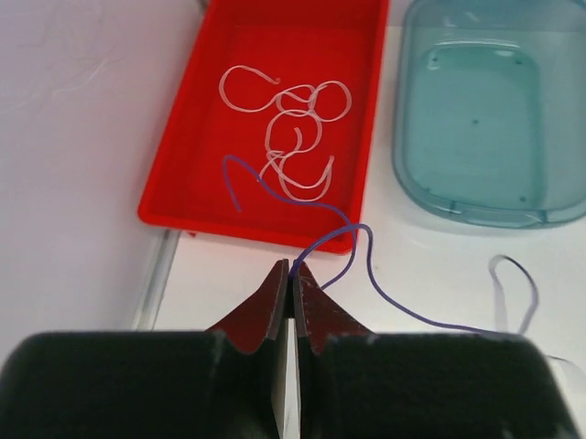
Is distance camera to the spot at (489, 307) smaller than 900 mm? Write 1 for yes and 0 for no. 1
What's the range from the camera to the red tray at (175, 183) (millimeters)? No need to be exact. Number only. 522
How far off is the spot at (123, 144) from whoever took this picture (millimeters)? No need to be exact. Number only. 493
